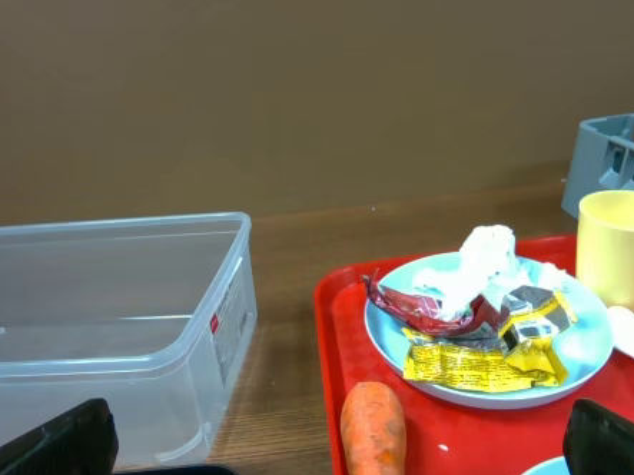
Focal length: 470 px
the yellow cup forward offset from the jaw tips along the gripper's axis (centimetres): 23.5
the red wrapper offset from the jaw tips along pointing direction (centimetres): 23.1
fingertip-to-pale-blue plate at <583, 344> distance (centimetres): 29.1
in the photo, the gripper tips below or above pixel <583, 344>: below
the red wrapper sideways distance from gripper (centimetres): right 5.1
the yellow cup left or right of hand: right
